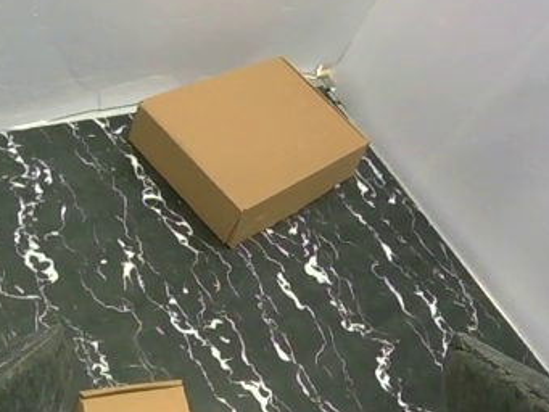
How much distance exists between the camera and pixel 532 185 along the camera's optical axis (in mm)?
848

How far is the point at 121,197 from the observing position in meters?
0.72

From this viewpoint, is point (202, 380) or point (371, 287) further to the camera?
point (371, 287)

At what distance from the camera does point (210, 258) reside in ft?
2.34

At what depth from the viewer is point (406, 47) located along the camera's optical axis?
970mm

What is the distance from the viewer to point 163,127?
2.383 ft

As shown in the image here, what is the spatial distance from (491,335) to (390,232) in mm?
190

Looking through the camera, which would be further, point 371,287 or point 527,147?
point 527,147

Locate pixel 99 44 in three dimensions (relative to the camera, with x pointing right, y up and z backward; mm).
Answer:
(-202, 184, -737)

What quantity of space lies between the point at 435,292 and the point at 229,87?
37.6 centimetres

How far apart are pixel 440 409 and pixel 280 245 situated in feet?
0.87

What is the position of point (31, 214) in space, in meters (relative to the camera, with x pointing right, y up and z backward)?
(-0.253, -0.010, -0.653)

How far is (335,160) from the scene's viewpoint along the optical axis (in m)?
0.82

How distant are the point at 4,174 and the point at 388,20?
610 millimetres

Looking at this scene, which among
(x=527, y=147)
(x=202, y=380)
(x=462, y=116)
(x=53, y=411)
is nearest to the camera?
(x=53, y=411)

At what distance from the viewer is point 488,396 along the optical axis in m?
0.12

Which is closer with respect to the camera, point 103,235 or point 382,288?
point 103,235

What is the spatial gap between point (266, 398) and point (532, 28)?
1.857 ft

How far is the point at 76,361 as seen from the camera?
570 millimetres

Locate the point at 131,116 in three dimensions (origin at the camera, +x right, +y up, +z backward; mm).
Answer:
(-181, 111, -806)

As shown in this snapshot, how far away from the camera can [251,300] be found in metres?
0.70

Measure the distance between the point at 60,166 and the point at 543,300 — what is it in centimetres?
65.2

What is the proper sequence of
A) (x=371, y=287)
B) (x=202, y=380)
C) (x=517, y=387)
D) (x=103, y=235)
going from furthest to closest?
(x=371, y=287), (x=103, y=235), (x=202, y=380), (x=517, y=387)
